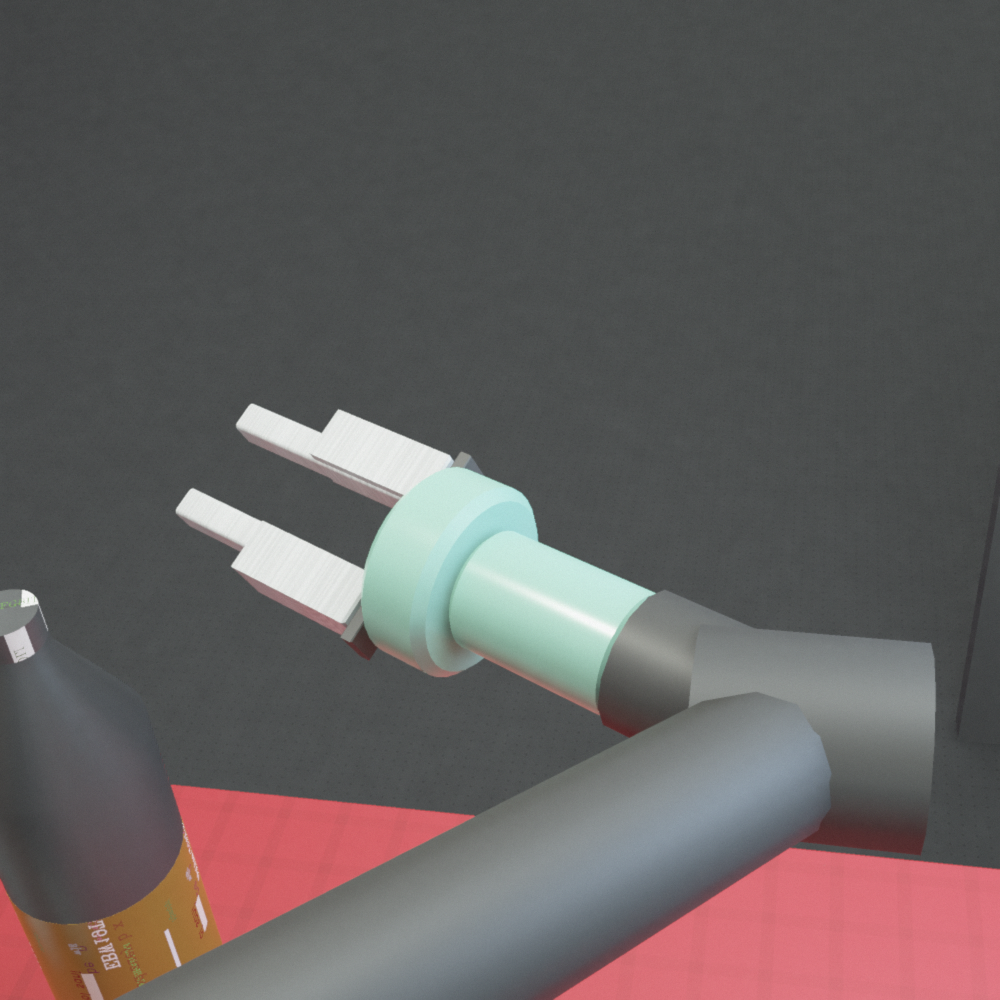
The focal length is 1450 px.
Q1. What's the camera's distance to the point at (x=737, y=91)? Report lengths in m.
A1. 3.87

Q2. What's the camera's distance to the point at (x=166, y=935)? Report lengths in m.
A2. 0.70

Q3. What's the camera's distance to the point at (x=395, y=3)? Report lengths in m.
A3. 4.63

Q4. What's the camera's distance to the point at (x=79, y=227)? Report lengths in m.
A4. 3.53

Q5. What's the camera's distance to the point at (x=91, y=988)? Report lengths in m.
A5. 0.70

